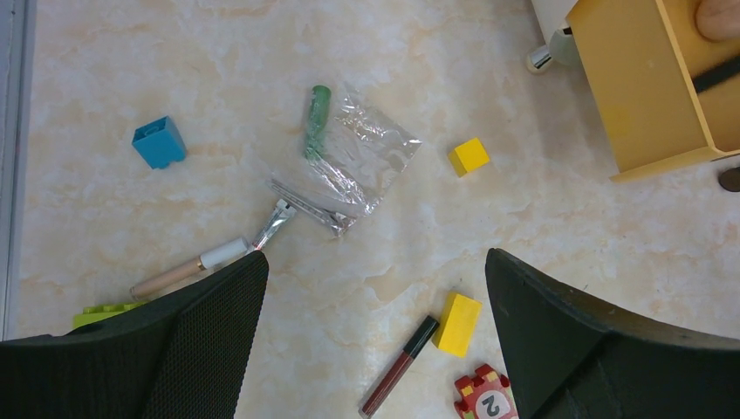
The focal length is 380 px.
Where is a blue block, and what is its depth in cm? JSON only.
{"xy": [158, 143], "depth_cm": 32.4}
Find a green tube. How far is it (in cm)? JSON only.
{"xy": [322, 93], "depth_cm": 34.9}
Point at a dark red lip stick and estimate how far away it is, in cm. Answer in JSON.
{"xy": [422, 335], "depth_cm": 33.1}
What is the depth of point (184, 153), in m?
0.343
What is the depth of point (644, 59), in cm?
22.3
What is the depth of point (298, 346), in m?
0.336
